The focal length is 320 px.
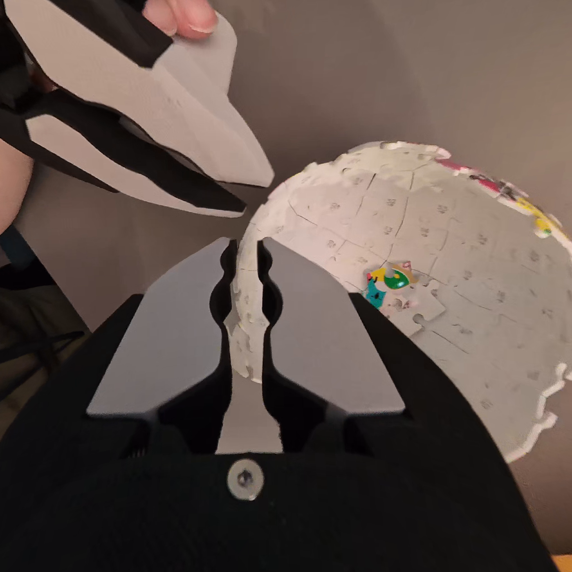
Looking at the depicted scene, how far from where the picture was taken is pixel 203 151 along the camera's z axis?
100 millimetres

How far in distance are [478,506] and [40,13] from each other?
0.472ft

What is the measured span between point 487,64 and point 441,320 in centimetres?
13.0

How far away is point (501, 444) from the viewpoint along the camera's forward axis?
0.133m

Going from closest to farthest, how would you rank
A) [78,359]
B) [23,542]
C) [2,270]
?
[23,542]
[78,359]
[2,270]

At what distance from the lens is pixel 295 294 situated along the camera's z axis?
9.7 centimetres

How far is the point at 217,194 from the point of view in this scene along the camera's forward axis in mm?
130

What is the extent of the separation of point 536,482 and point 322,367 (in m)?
0.233

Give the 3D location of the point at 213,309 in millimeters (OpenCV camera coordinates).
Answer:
(-22, 6, 91)

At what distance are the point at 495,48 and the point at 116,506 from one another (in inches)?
8.71

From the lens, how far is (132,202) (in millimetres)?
258

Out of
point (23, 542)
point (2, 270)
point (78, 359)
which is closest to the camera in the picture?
point (23, 542)

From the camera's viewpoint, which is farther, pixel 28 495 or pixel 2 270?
pixel 2 270

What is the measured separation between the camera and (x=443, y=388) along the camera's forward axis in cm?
7.5

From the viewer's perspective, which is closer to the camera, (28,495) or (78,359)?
(28,495)

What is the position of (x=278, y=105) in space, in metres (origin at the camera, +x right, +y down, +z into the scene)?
(-0.006, -0.117, 0.193)

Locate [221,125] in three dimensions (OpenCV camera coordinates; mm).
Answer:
(-21, -52, 96)

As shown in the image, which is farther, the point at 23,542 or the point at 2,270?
the point at 2,270

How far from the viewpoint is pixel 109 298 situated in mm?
311

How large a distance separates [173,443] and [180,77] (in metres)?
0.094

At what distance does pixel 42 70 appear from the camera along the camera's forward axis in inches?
3.36

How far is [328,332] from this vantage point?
3.36 inches

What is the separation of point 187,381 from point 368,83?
185mm
